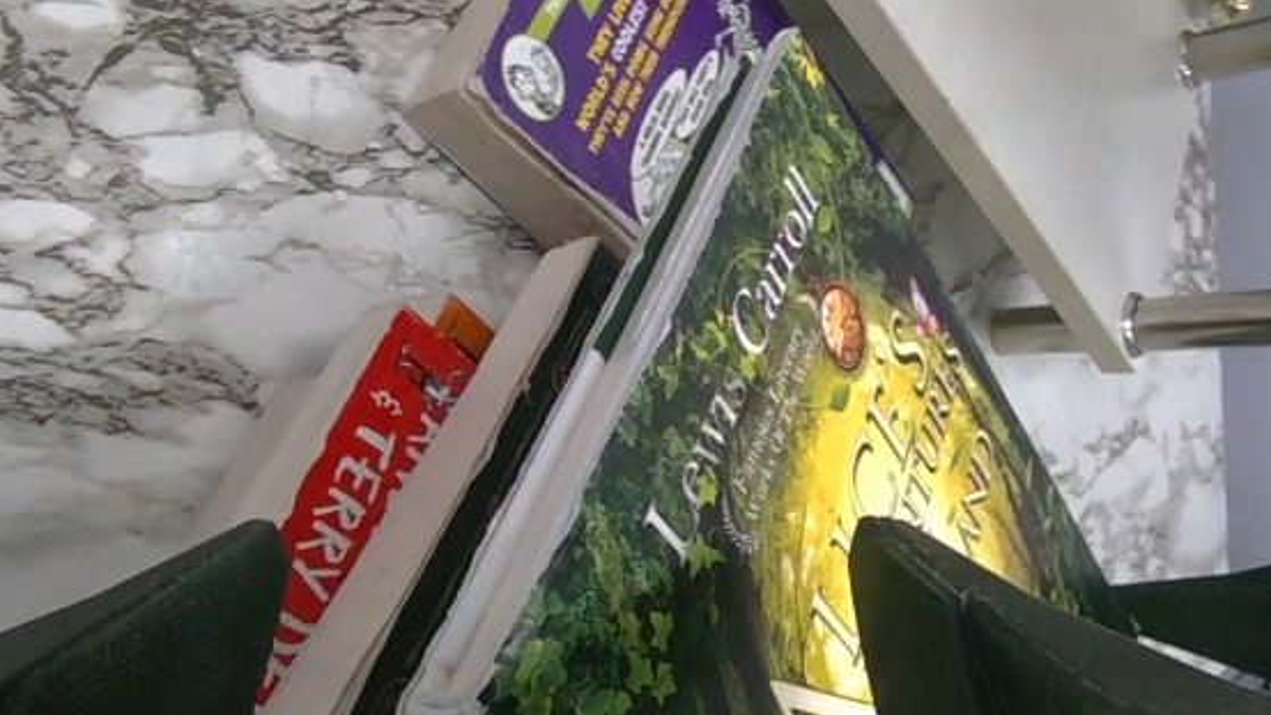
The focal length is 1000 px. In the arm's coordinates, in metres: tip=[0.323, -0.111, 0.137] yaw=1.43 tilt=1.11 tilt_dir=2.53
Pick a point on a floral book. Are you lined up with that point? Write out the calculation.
Floral book: at (642, 683)
Spot straight below the gripper: (564, 538)
Error right in the image ≈ -0.002 m
Error up in the image ≈ -0.019 m
Image right, in the arm's axes = (cos(yaw), sin(yaw)) = (cos(1.43), sin(1.43)) = (0.140, 0.990)
Image up, in the arm's axes = (-sin(yaw), cos(yaw)) = (-0.990, 0.140)
Move = error right · image right + error up · image up = -0.002 · (0.140, 0.990) + (-0.019) · (-0.990, 0.140) = (0.019, -0.005) m
New position = tip + move = (0.323, -0.111) + (0.019, -0.005) = (0.342, -0.116) m
Length of the move = √(0.019² + (-0.005)²) = 0.01965 m
Lined up (within 0.02 m)? 0.01965 < 0.02, so yes
